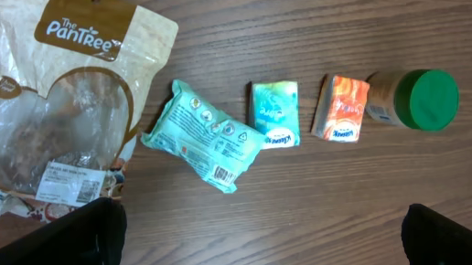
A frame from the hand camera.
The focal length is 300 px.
the orange-red packet at (x=344, y=91) lateral offset from jaws = 0.097 meters right
fingers to the orange-red packet at (x=344, y=91) forward along the tool axis = 0.247 meters
the teal packet at (x=198, y=132) left-right offset from the jaws = 0.064 meters left
